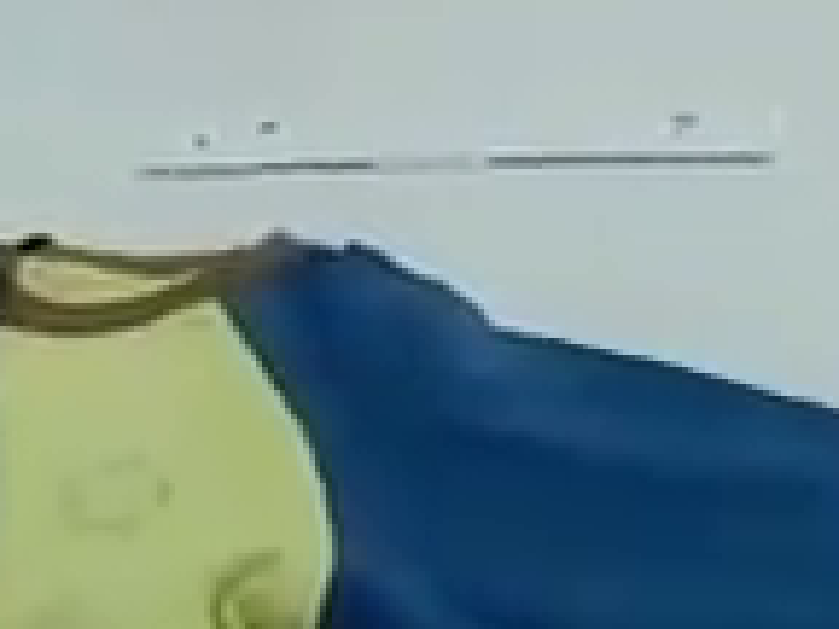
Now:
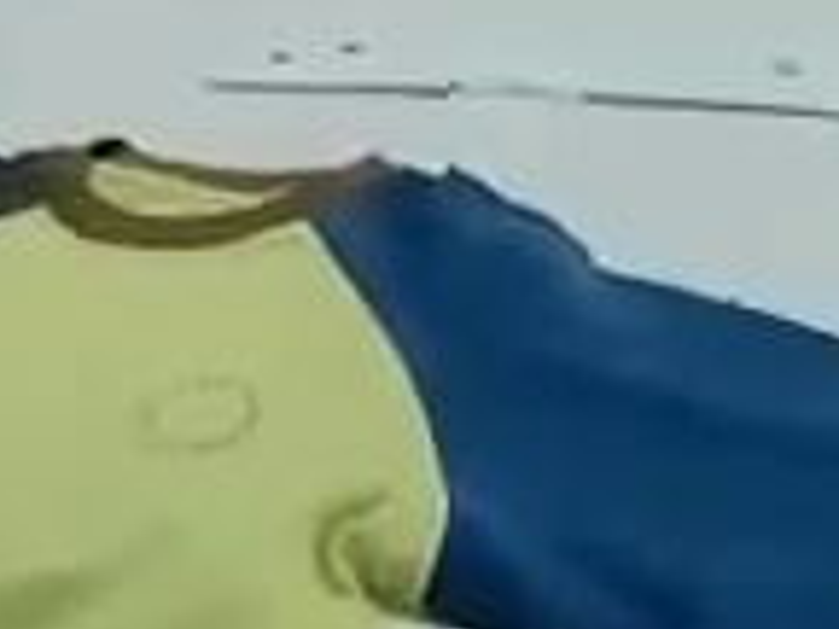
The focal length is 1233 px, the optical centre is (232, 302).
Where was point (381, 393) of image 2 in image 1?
[281, 459]
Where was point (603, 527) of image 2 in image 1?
[489, 574]
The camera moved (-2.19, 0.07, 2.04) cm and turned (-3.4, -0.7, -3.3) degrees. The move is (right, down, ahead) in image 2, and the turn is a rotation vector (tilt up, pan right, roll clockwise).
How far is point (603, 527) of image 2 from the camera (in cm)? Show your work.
Same point in image 1: (489, 574)
Lens distortion: too large to triangulate
Estimated depth ≈ 26.3 cm
